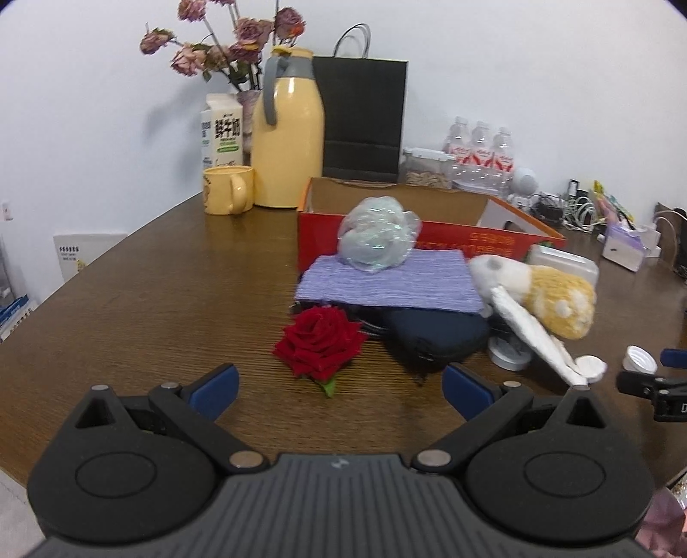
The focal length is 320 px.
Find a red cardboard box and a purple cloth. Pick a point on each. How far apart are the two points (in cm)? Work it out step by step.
Red cardboard box: pixel (461, 210), depth ≈ 54.0 cm
Purple cloth: pixel (435, 280), depth ≈ 25.8 cm
Offset across the image ≈ 19.3 cm
Depth offset = 54.0 − 25.8 = 28.2 cm
Total distance = √(offset across the image² + depth offset²) = √(19.3² + 28.2²) = 34.2 cm
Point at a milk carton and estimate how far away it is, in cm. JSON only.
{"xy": [220, 121], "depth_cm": 57.0}
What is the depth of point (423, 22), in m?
0.590
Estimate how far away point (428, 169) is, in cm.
66.1
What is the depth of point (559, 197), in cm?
72.0
